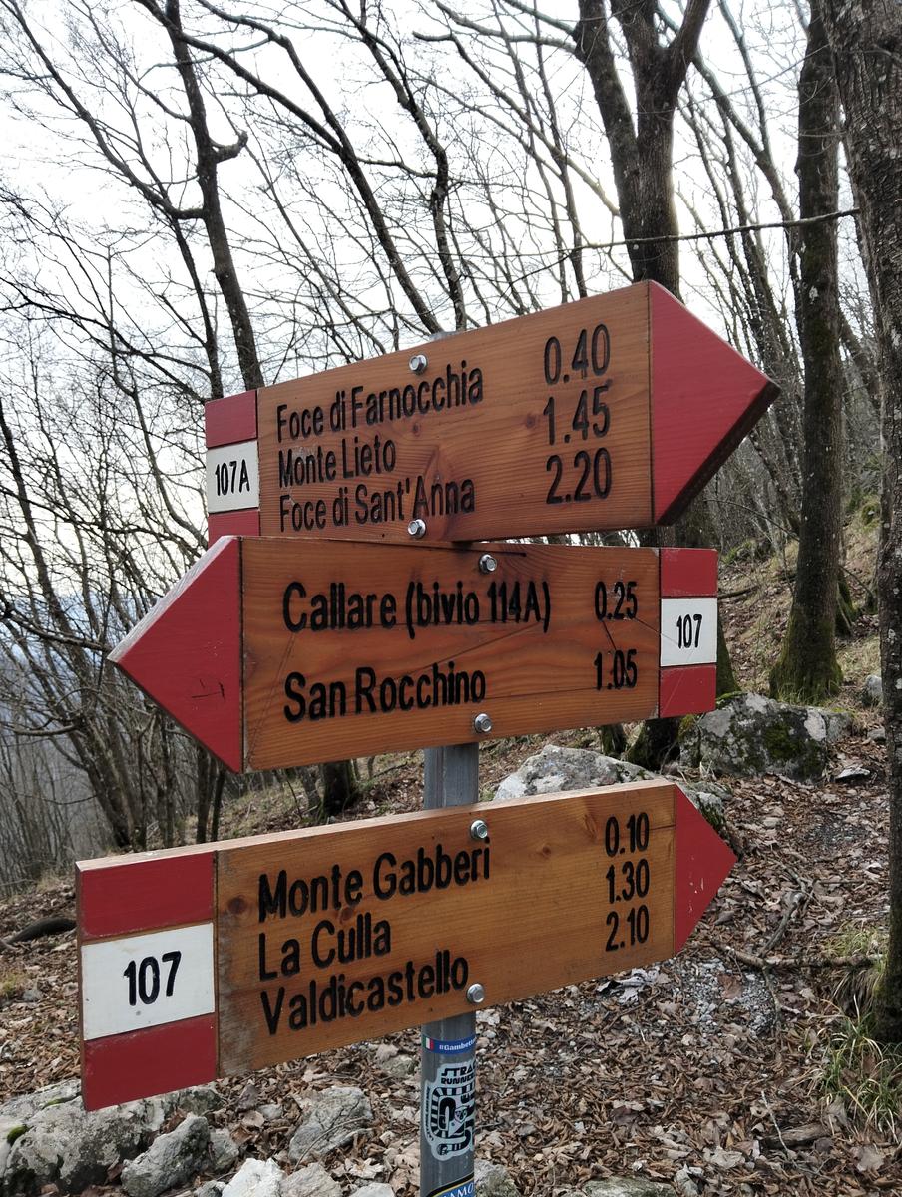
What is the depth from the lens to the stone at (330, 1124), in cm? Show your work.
Opposite edges: (288, 1157), (365, 1094)
True span across the line of sight ~ 27.5 cm
Span in the image = sqrt((365 - 288)**2 + (1157 - 1094)**2) = 99 px
Focal length ~ 900 px
Distance = focal length * true span / span in the image = 900 * 27.5 / 99 = 250.0 cm
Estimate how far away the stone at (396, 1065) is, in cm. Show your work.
Opposite edges: (378, 1068), (415, 1068)
True span across the line of sight ~ 11.2 cm
Span in the image = 415 - 378 = 37 px
Distance = focal length * true span / span in the image = 900 * 11.2 / 37 = 272.4 cm
